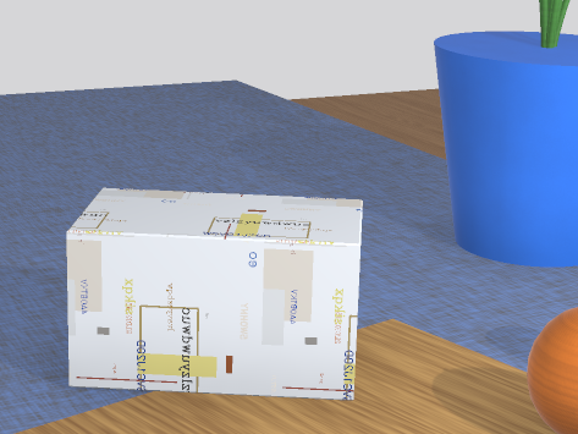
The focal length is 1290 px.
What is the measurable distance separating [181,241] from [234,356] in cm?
5.6

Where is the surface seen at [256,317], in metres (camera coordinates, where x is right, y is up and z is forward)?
(-0.014, -0.043, 0.557)

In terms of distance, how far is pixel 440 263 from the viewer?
2.494ft

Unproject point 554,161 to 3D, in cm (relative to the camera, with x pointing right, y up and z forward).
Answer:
(15.1, 3.1, 73.0)

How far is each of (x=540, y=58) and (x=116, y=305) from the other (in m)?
0.30

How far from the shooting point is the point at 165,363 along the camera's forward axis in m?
0.57

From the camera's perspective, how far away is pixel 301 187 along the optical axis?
91.9 cm

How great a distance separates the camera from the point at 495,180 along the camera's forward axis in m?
0.75

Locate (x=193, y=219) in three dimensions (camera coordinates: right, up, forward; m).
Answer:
(-0.042, -0.001, 0.573)

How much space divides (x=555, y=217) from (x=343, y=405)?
0.24 metres

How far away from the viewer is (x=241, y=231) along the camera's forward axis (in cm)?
55.8

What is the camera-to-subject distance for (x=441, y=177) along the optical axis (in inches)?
37.76

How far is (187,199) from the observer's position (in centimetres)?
60.4

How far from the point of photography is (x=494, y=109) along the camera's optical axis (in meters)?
0.73

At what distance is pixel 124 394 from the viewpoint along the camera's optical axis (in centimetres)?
56.9
